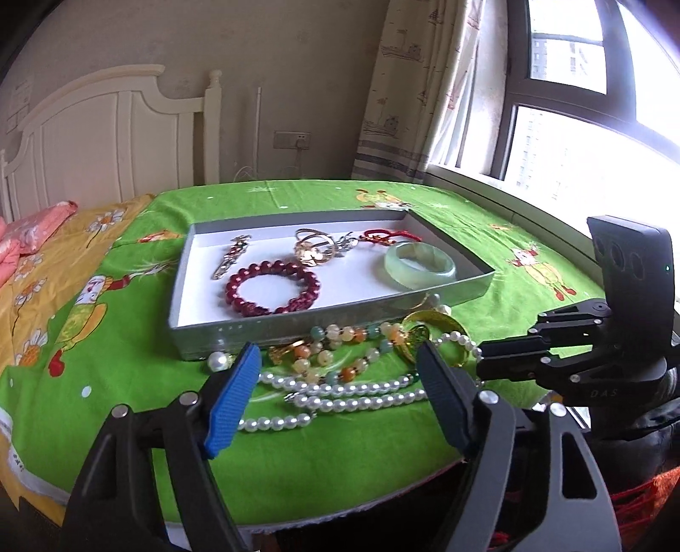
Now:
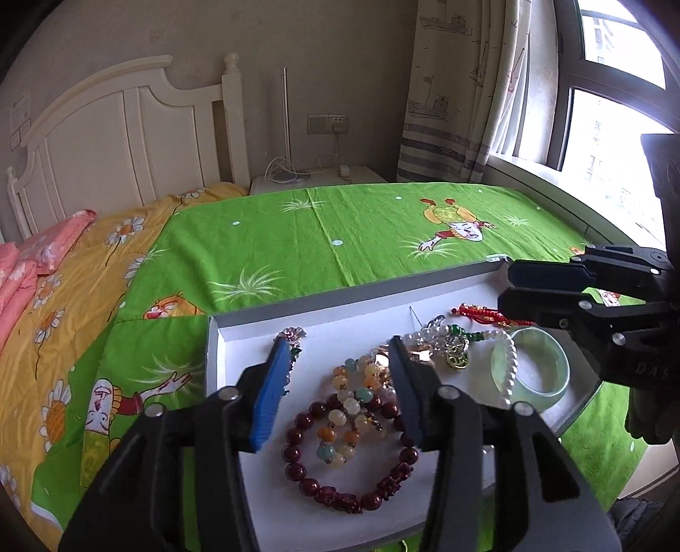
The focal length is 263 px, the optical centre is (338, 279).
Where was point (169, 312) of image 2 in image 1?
[157, 238]
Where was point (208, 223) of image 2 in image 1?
[188, 197]
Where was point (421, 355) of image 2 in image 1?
[327, 246]
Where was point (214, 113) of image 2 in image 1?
[195, 122]
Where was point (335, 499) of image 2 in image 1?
[256, 309]
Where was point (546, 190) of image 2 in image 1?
[479, 189]
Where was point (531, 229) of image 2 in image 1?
[452, 211]
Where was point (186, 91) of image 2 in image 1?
[173, 100]
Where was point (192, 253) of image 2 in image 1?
[176, 211]
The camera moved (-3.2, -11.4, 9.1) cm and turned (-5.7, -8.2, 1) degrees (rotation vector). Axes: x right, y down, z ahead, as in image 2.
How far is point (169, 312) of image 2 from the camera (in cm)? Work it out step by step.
Match in image 1: (157, 238)
Lens distortion: too large to triangulate
Depth ≈ 22.3 cm
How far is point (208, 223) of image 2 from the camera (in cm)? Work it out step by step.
Match in image 1: (188, 197)
Lens distortion: too large to triangulate
Depth ≈ 36.8 cm
